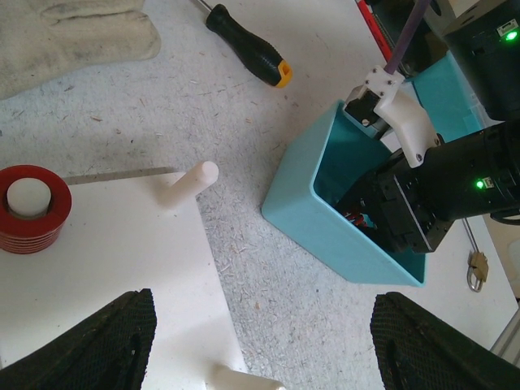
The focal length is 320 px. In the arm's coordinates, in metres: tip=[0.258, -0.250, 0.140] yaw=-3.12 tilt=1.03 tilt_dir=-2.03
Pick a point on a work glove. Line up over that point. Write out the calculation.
Work glove: at (51, 38)
Spot straight below the gripper: (138, 324)
Offset right in the picture ≈ -0.085 m
Offset up in the picture ≈ 0.158 m
Picture right, in the arm's axes = (cos(yaw), sin(yaw)) = (cos(-3.12), sin(-3.12)) = (-1.000, -0.022)
Picture up, in the arm's axes = (-sin(yaw), cos(yaw)) = (0.022, -1.000)
Move = offset right × picture right + offset up × picture up = -0.085 × (-1.000, -0.022) + 0.158 × (0.022, -1.000) = (0.088, -0.156) m
Goal = tip + move = (0.258, -0.250) + (0.088, -0.156) = (0.346, -0.406) m
Distance to move = √(0.088² + (-0.156)²) = 0.179 m
Lined up before moving (within 0.02 m)? 0.179 ≥ 0.02, so no
